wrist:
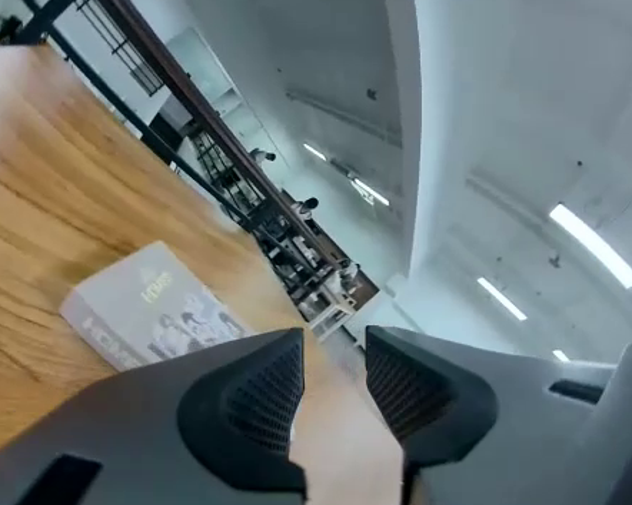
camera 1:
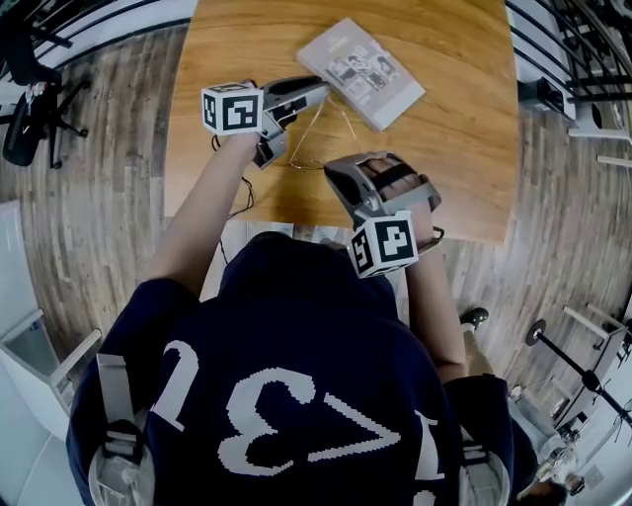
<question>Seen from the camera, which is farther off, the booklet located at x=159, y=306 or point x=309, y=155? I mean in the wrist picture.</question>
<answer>point x=309, y=155</answer>
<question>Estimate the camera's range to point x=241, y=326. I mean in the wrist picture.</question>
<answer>0.32 meters</answer>
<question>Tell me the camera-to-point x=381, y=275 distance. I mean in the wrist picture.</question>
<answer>5.38 meters</answer>
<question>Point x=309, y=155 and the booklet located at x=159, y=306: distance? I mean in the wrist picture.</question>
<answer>6.29 meters</answer>
